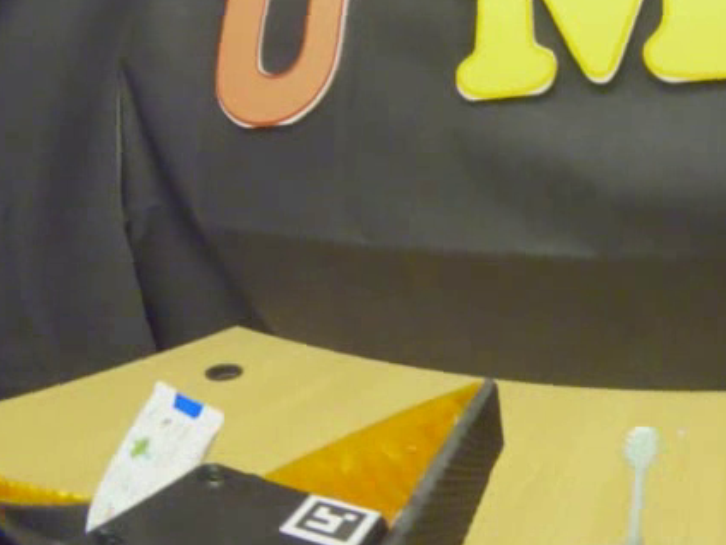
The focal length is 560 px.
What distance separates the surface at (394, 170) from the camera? 61.0 centimeters.
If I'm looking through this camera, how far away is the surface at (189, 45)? 80.3 centimeters.
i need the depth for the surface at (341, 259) 68.7 centimeters.
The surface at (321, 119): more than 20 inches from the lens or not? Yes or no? Yes.
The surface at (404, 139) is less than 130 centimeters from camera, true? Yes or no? Yes.
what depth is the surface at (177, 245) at 85.8 centimeters.
